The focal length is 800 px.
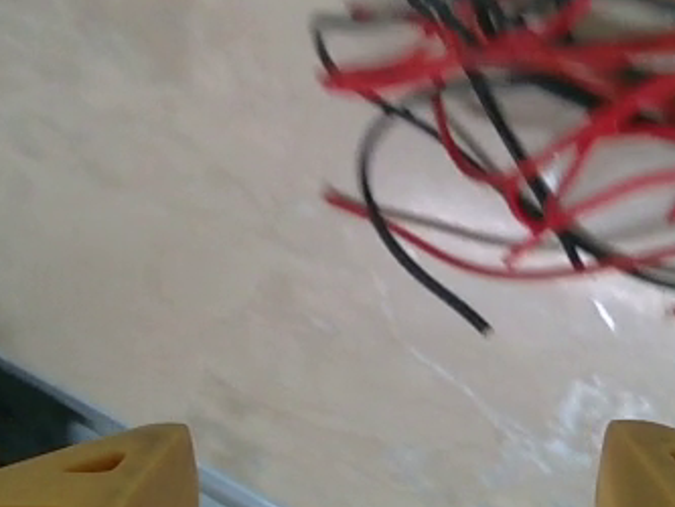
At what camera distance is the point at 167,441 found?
0.294 ft

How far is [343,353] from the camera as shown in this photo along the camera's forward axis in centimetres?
31.2

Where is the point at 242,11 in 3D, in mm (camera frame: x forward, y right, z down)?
(283, -34, -87)

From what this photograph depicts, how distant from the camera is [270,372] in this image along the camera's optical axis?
1.112 ft

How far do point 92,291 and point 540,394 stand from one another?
22.2 cm

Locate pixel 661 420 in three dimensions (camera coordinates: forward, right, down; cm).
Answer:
(24.7, 10.1, 5.2)

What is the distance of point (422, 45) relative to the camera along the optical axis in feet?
0.812

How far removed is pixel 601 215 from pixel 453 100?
58 mm

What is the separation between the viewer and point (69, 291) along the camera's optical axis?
1.310 feet

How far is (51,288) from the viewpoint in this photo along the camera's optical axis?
408 mm

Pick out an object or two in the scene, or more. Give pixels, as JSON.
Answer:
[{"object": "cables", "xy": [661, 96]}]

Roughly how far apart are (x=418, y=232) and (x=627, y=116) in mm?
98

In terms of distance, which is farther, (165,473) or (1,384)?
(1,384)

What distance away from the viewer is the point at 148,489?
0.274 feet

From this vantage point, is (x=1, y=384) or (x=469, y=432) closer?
(x=469, y=432)

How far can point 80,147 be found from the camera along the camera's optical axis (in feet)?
1.178

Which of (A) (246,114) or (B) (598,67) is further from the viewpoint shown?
(A) (246,114)

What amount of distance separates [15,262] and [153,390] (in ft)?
0.333
